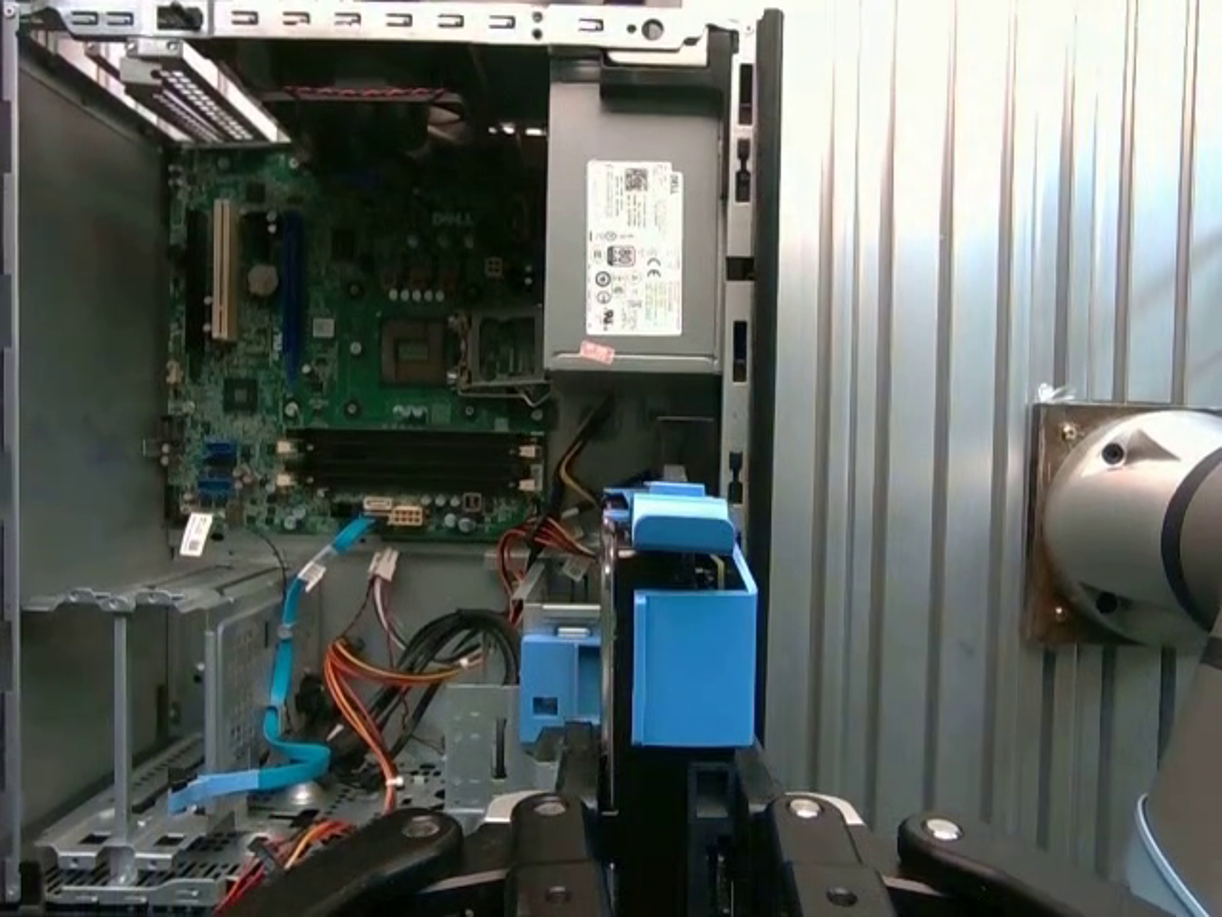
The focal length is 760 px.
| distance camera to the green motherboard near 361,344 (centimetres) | 47 |
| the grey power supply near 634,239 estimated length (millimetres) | 118 |
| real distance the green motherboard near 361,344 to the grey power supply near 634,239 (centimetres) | 22 |
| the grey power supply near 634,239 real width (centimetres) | 8 |
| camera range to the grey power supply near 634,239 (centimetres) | 34 |
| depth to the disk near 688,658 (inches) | 5 |
